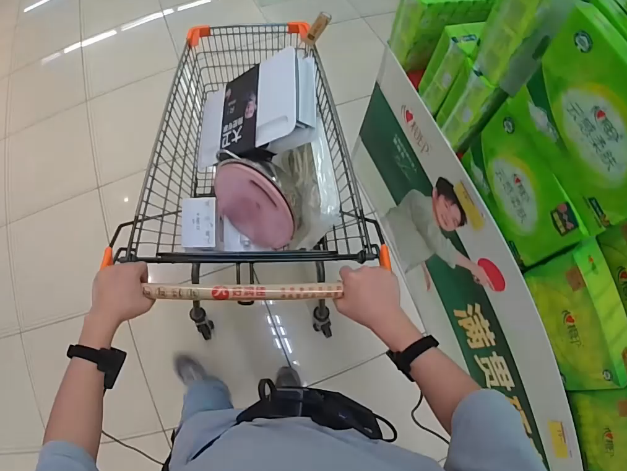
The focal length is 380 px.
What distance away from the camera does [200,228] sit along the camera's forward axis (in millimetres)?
1044

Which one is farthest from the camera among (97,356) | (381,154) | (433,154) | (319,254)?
(381,154)

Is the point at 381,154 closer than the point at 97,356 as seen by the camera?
No

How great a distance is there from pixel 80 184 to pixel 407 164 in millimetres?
1518

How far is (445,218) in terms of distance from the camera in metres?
1.155

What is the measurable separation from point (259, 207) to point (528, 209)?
0.733 meters

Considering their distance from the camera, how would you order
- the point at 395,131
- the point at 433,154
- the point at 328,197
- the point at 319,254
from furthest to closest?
the point at 395,131 > the point at 433,154 > the point at 328,197 > the point at 319,254

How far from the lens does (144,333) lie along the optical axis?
1.485 m

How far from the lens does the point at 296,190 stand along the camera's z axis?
107.8 centimetres

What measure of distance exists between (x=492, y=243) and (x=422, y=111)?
0.418 metres

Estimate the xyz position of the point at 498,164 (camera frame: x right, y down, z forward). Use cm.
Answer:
(46.4, -16.1, 85.5)

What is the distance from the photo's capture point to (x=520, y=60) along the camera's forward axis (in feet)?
2.116

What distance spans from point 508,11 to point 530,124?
0.233m

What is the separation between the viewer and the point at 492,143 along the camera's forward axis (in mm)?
845

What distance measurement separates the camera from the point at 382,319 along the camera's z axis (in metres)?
0.546

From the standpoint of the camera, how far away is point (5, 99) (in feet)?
5.667

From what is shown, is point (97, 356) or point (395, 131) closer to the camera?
point (97, 356)

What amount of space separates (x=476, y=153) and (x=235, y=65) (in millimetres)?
850

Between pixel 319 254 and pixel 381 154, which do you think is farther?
pixel 381 154

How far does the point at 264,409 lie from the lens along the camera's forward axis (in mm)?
525

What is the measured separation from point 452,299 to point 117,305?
1112 millimetres

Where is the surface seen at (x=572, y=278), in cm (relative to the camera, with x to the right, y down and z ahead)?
(59.2, 11.2, 71.4)

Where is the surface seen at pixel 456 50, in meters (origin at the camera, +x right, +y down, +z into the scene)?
(0.359, -0.423, 0.788)
